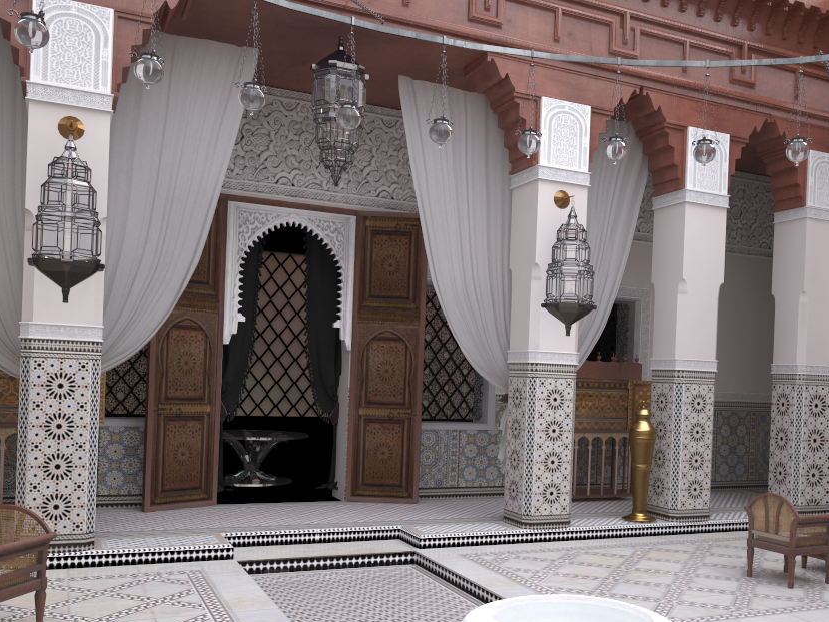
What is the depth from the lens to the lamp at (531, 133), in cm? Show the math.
Edges: (531, 53), (539, 146)
Real span across the view ≈ 32.3 cm
Apparent span = √((539 − 531)² + (146 − 53)²) = 93 px
Focal length ≈ 890 px
Distance from the camera = focal length × real span ÷ apparent span = 890 × 32.3 ÷ 93 = 309.1 cm
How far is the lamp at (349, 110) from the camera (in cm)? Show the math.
Edges: (352, 15), (351, 131)
Real span across the view ≈ 36.9 cm
Apparent span = √((352 − 351)² + (131 − 15)²) = 116 px
Distance from the camera = focal length × real span ÷ apparent span = 890 × 36.9 ÷ 116 = 283.1 cm
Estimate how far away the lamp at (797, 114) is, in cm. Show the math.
Edges: (802, 67), (787, 157)
Real span across the view ≈ 31.5 cm
Apparent span = √((802 − 787)² + (157 − 67)²) = 91 px
Distance from the camera = focal length × real span ÷ apparent span = 890 × 31.5 ÷ 91 = 308.1 cm
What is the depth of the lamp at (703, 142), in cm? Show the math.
Edges: (706, 61), (706, 165)
Real span across the view ≈ 36.5 cm
Apparent span = 165 − 61 = 104 px
Distance from the camera = focal length × real span ÷ apparent span = 890 × 36.5 ÷ 104 = 312.4 cm
